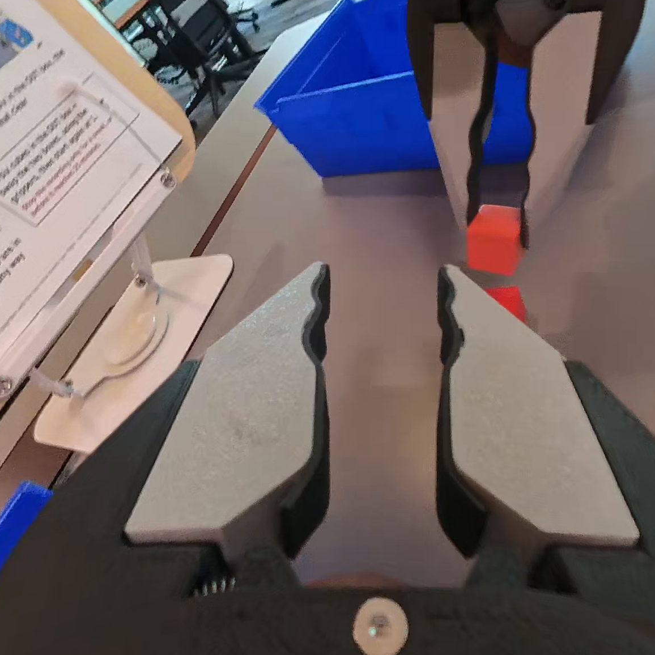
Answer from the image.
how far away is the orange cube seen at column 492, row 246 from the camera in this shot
~22 cm.
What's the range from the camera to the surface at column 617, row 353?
~24 cm.
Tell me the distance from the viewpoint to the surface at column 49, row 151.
~35 cm.
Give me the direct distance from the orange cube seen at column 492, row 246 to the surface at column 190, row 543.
~20 cm.
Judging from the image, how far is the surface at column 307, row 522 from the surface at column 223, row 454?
~2 cm.
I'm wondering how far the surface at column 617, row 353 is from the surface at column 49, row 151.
~40 cm.
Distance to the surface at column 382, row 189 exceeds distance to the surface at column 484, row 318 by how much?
~34 cm.
